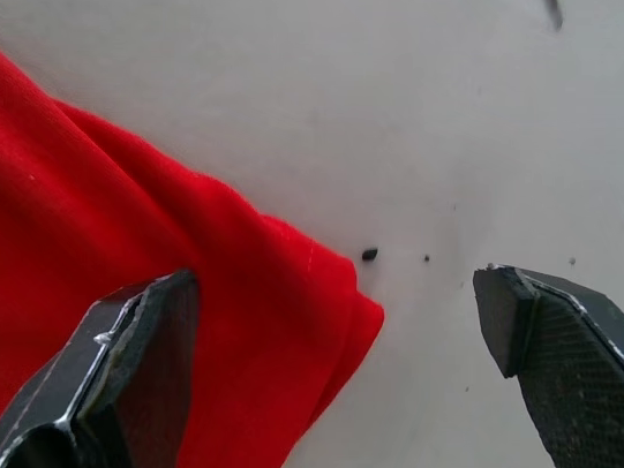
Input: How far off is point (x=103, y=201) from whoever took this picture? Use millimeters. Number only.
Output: 96
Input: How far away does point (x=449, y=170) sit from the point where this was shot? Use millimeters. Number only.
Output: 119
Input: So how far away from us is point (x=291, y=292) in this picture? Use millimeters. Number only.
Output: 110
